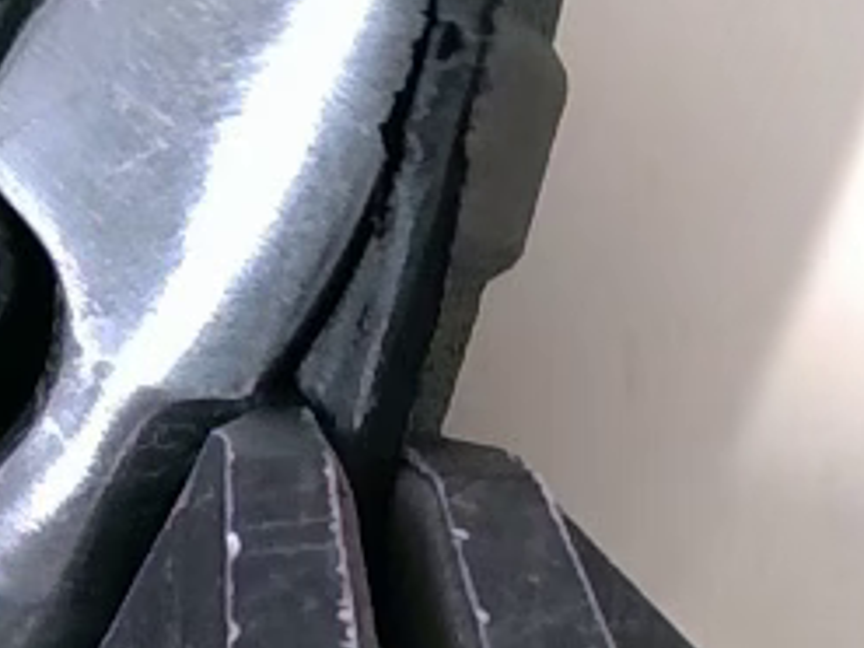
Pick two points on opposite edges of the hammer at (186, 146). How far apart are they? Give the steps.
Physical size ~ 3.0 cm
Edges: (12, 48), (350, 240)
Apparent size = sqrt((350 - 12)**2 + (240 - 48)**2) = 389 px
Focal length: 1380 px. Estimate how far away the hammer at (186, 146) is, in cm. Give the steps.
Distance from the camera = focal length * physical size / apparent size = 1380 * 3.0 / 389 = 10.6 cm
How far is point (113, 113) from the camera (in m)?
0.102
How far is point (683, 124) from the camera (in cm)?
13.3
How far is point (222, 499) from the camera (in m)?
0.089
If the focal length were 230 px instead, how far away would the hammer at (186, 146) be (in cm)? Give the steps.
Distance from the camera = focal length * physical size / apparent size = 230 * 3.0 / 389 = 1.8 cm
